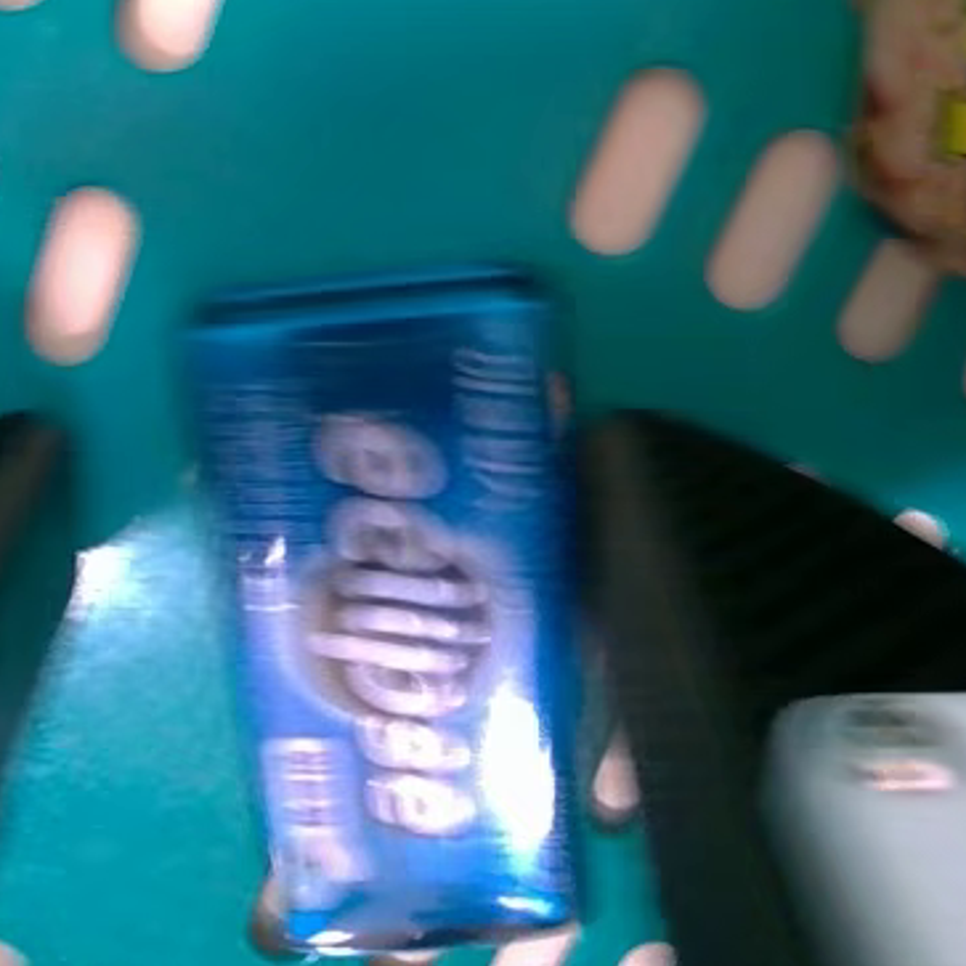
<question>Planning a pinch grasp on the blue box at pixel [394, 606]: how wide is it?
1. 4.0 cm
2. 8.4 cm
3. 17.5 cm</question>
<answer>1</answer>
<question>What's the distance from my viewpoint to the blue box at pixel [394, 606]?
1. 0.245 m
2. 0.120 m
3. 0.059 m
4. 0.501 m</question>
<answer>2</answer>
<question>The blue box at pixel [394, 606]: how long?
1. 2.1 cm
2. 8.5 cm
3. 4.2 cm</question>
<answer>2</answer>
